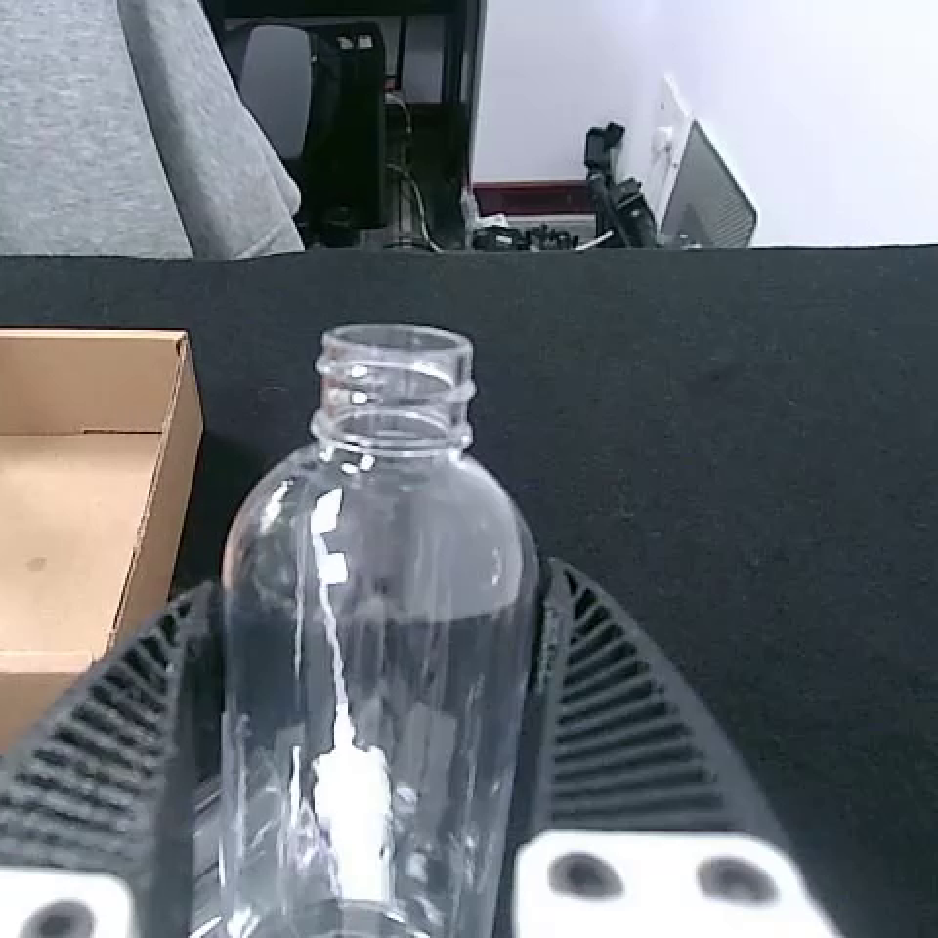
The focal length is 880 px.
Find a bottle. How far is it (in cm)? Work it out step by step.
Pixel: (382, 557)
Endpoints: (225, 630), (533, 632)
Size in the image = sqrt((533 - 225)**2 + (632 - 630)**2) = 308 px
Real size ~ 4.2 cm
Distance = focal length * real size / size in the image = 880 * 4.2 / 308 = 12.0 cm
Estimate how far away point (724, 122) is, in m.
1.176
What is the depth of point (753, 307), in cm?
42.0
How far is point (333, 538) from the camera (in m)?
0.114
